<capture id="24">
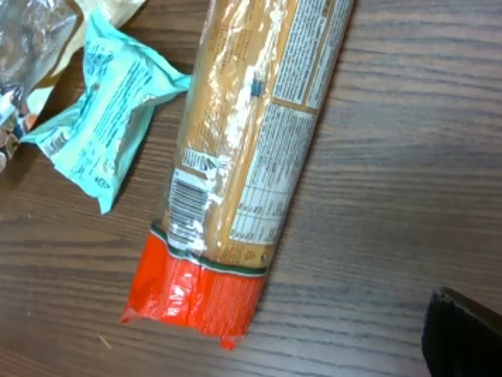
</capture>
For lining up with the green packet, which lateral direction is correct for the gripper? left
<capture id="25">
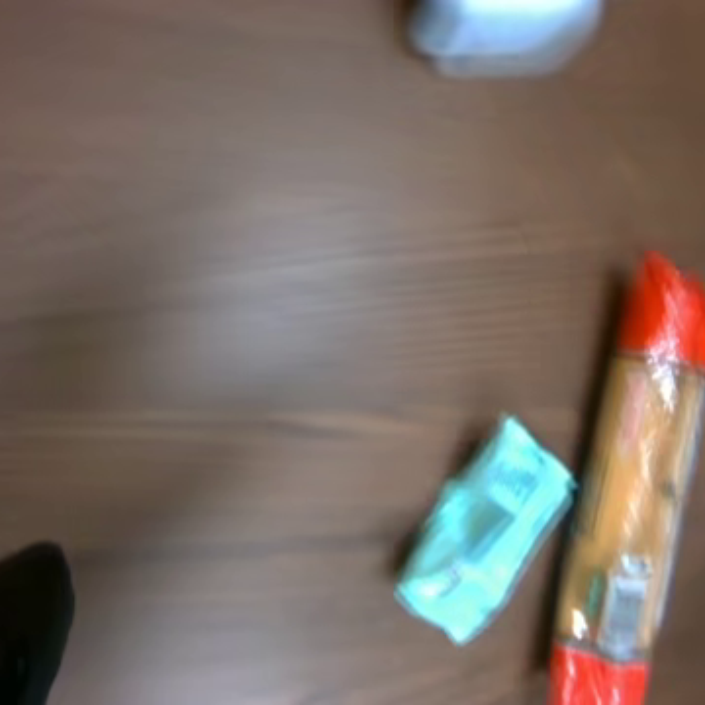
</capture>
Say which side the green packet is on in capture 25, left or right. right
